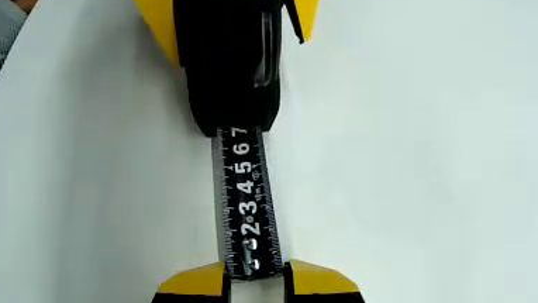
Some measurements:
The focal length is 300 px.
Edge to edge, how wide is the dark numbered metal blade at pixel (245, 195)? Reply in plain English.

In reality, the dark numbered metal blade at pixel (245, 195) is 2.3 centimetres wide.

